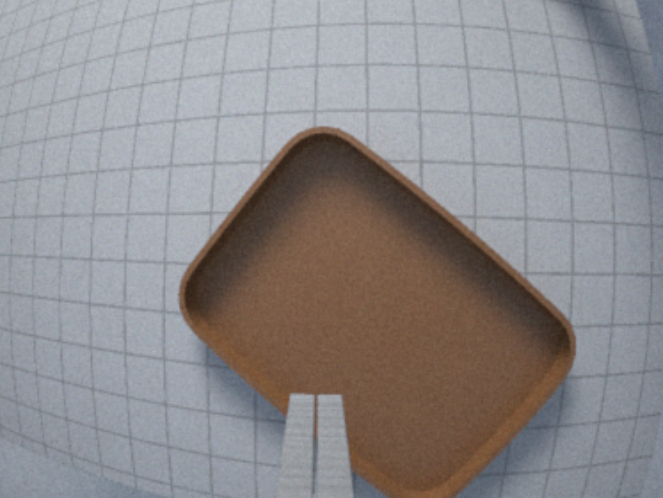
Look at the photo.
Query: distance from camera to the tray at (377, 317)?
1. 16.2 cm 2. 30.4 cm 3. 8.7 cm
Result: 2
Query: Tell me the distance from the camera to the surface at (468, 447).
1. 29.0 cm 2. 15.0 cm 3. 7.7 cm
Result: 1
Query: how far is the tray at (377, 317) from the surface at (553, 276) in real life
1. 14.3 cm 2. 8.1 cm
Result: 1
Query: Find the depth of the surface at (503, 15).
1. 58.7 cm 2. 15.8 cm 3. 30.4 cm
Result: 3
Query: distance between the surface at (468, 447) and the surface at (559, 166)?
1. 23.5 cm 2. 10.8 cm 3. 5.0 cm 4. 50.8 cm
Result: 1
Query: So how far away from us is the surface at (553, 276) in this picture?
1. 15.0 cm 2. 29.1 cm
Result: 2
